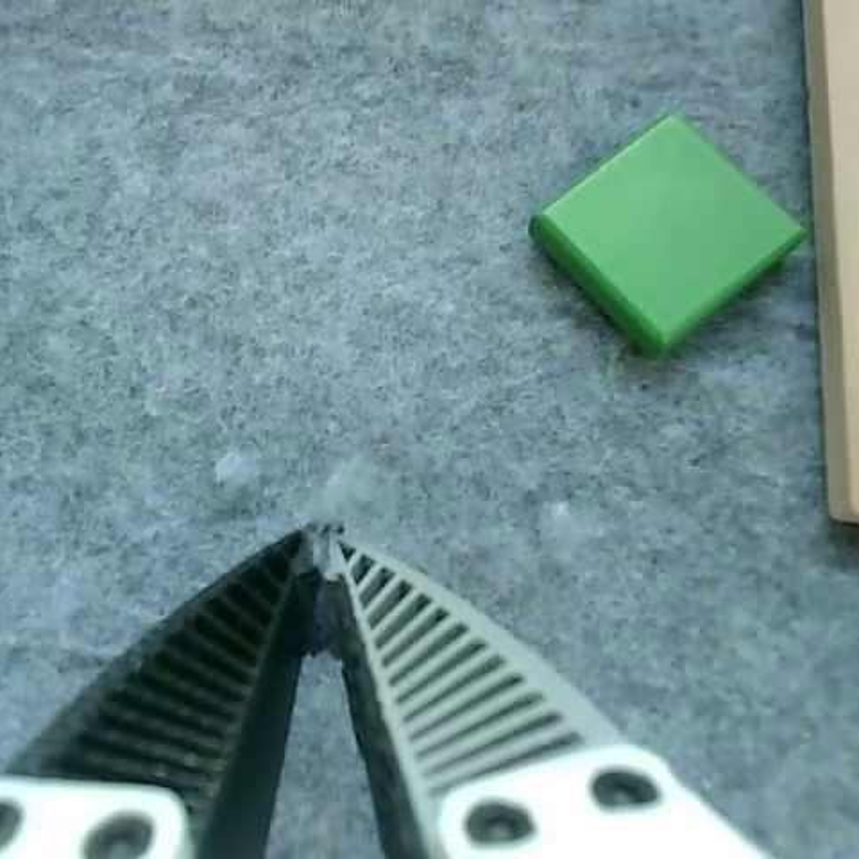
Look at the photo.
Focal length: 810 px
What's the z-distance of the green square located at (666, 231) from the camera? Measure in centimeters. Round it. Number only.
15

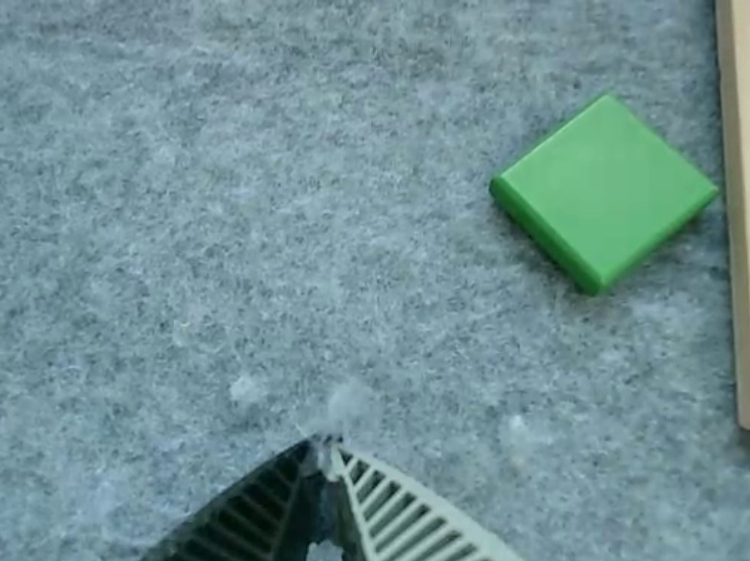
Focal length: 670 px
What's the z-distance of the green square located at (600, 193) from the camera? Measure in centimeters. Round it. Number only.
15

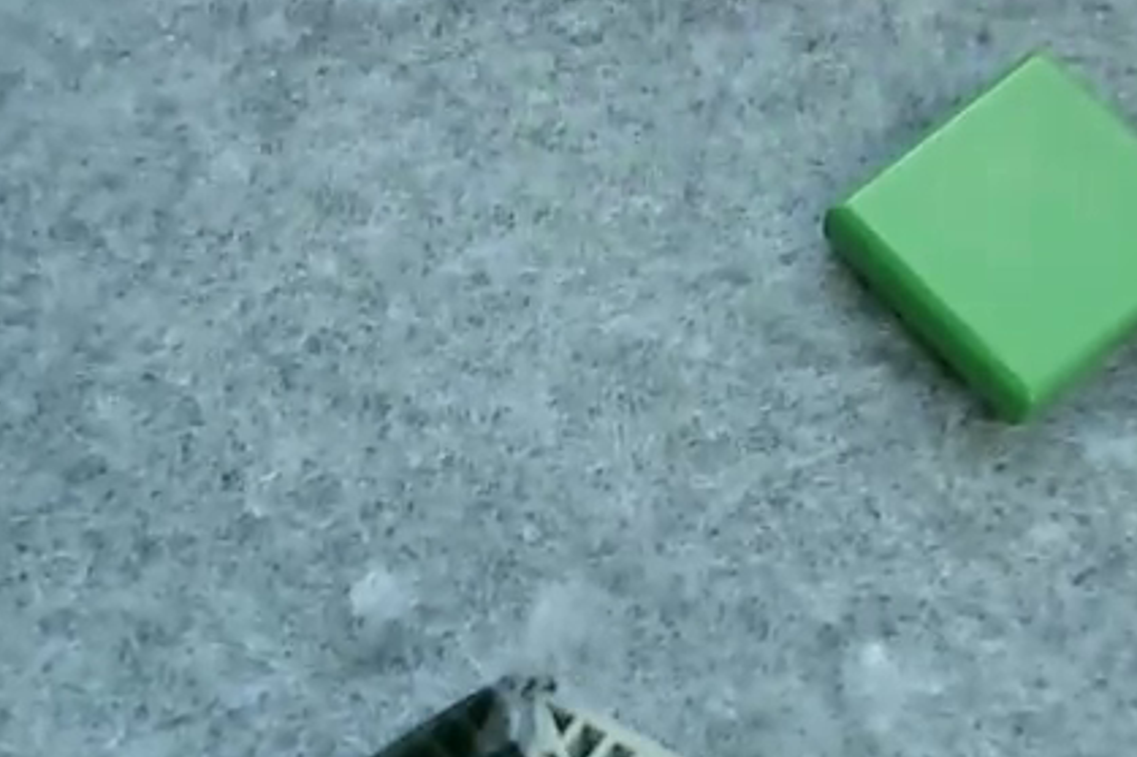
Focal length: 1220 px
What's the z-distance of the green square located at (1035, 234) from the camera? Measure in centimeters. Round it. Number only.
15

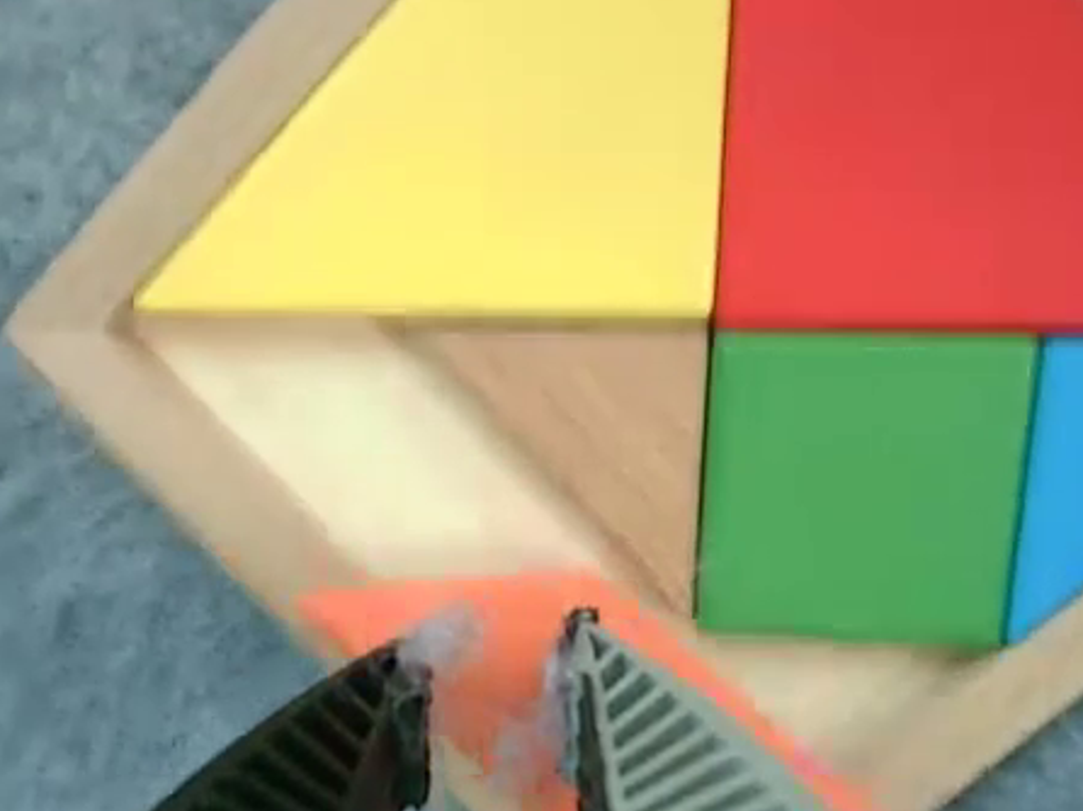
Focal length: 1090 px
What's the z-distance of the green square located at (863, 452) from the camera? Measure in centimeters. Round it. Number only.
12

